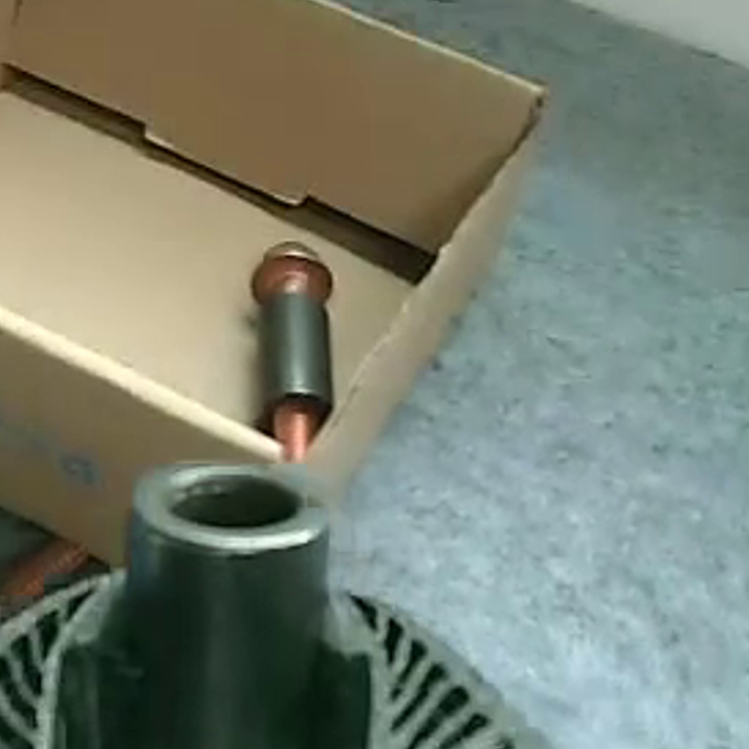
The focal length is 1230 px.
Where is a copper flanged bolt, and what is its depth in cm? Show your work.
Location: (292, 281)
Endpoints: (262, 351), (330, 351)
Size in pixels = 330 - 262 = 68 px
Actual size ≈ 1.6 cm
Distance from the camera = focal length * actual size / size in pixels = 1230 * 1.6 / 68 = 28.9 cm
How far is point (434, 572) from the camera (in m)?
0.268
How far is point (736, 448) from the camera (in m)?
0.308
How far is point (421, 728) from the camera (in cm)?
10.0
